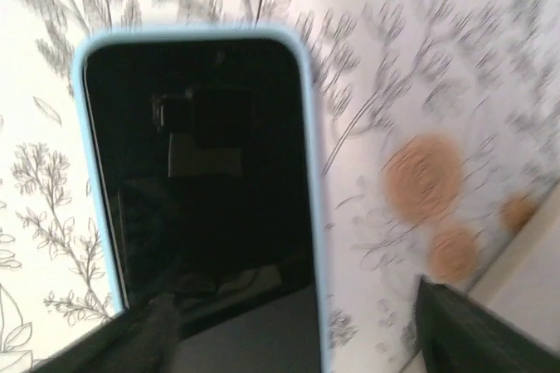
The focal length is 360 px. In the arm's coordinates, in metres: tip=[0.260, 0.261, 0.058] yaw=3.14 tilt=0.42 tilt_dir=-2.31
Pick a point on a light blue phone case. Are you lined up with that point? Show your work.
Light blue phone case: at (187, 32)
Spot straight below the gripper: (268, 249)
Error right in the image ≈ -0.027 m
Error up in the image ≈ 0.082 m
Image right, in the arm's axes = (cos(yaw), sin(yaw)) = (cos(3.14), sin(3.14)) = (-1.000, 0.002)
Image up, in the arm's axes = (-sin(yaw), cos(yaw)) = (-0.002, -1.000)
Move = error right * image right + error up * image up = -0.027 * (-1.000, 0.002) + 0.082 * (-0.002, -1.000) = (0.027, -0.082) m
New position = tip + move = (0.260, 0.261) + (0.027, -0.082) = (0.287, 0.179) m
Length of the move = sqrt(0.027^2 + (-0.082)^2) = 0.086 m
Lined up (within 0.02 m)? 0.086 >= 0.02, so no
